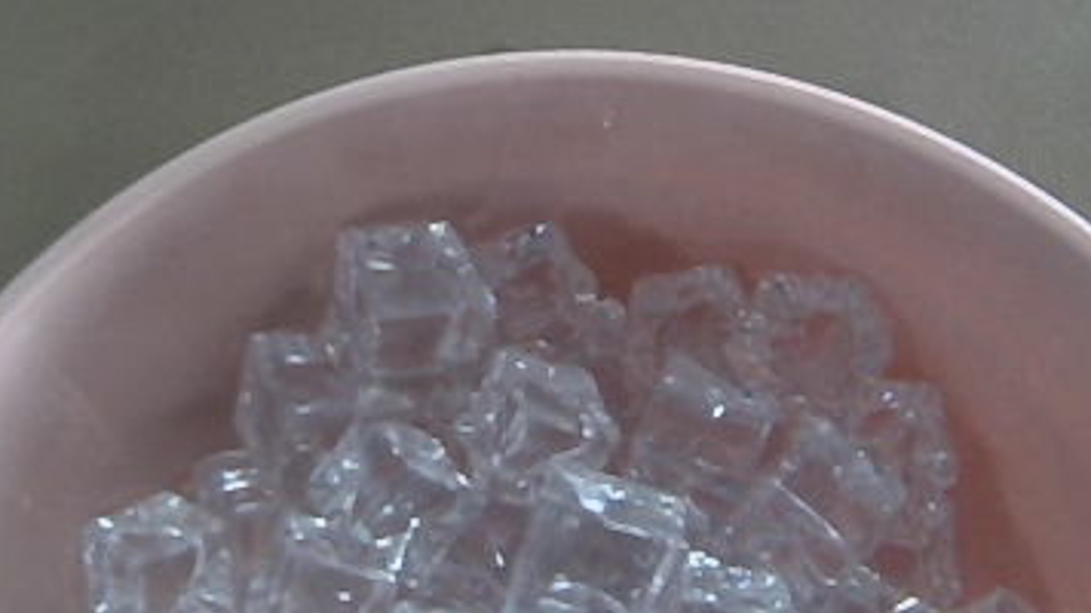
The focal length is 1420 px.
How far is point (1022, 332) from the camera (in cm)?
20.0
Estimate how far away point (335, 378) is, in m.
0.231
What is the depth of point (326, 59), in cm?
28.6
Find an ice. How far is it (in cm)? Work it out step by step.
Location: (596, 574)
Edges: (522, 549), (673, 600)
Apparent span = sqrt((673 - 522)^2 + (600 - 549)^2) = 159 px
Physical span ≈ 2.5 cm
Depth = focal length * physical span / apparent span = 1420 * 2.5 / 159 = 22.3 cm
